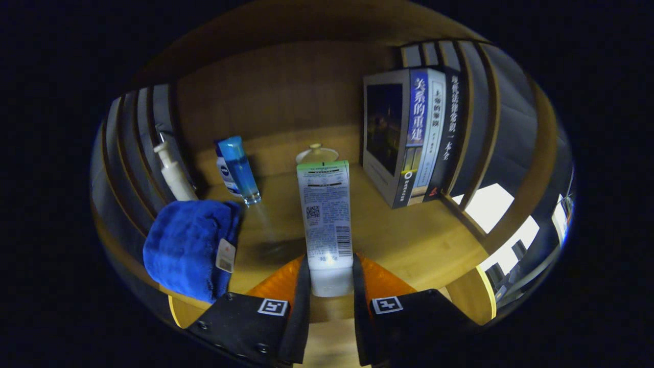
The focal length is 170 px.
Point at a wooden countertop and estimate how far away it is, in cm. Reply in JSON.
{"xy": [409, 240], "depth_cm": 22.3}
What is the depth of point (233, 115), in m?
0.286
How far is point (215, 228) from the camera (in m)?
0.172
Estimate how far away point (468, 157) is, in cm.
20.1
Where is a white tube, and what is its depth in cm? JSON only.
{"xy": [327, 219], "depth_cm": 12.1}
